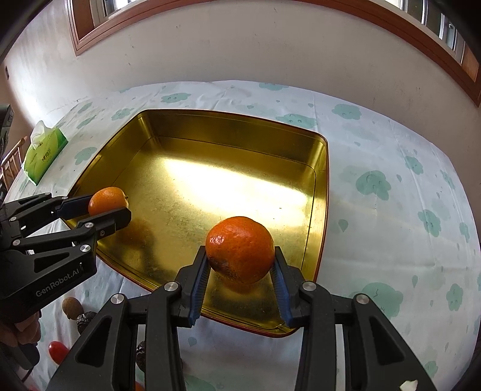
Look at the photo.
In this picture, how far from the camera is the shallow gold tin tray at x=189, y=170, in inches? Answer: Around 8.1 in.
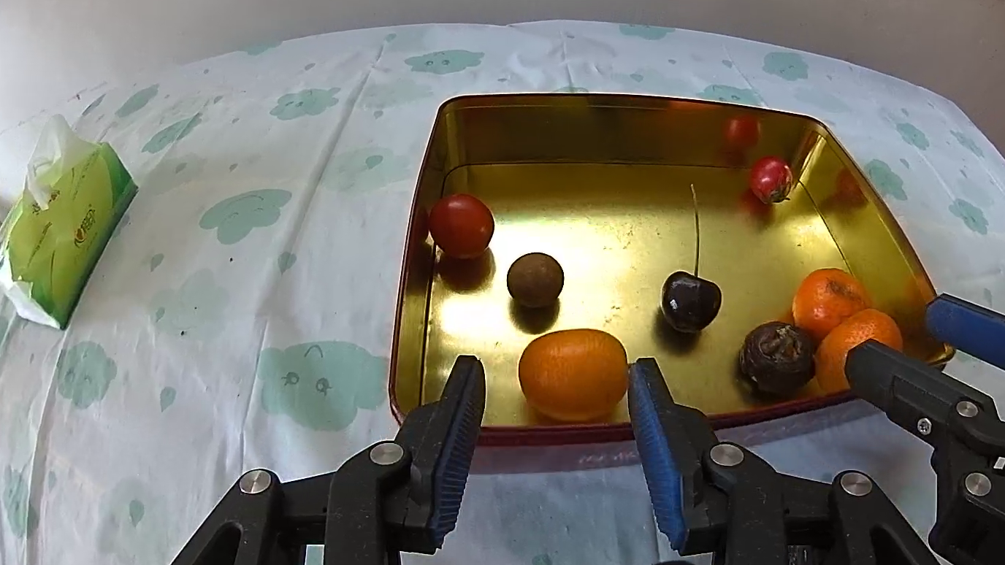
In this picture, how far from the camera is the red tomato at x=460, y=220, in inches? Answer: Around 7.9 in.
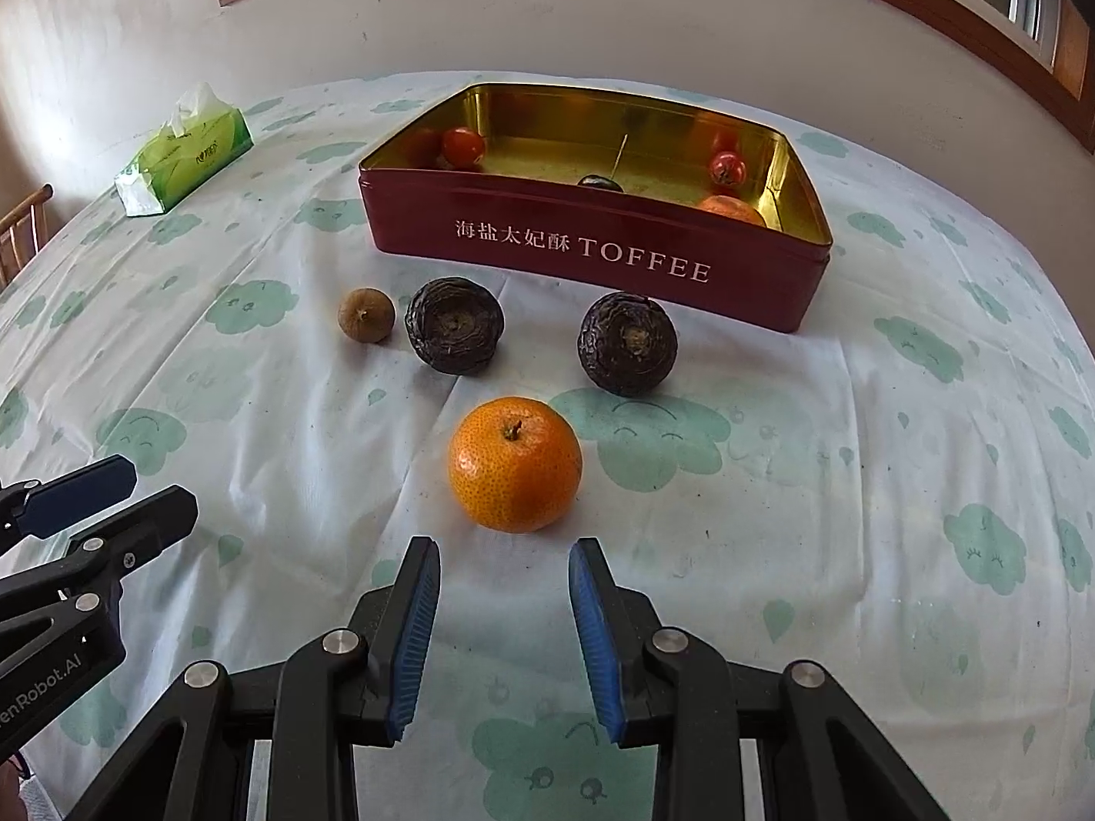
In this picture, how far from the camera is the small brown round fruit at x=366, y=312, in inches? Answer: Around 7.3 in.
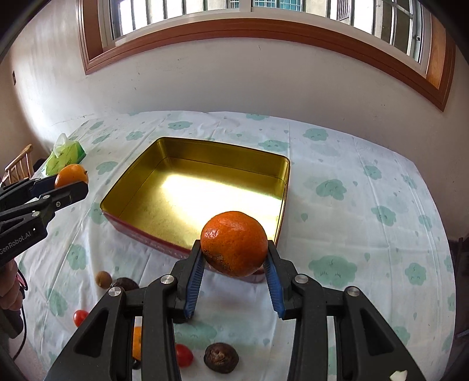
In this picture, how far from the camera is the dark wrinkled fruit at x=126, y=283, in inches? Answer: Around 6.3 in.
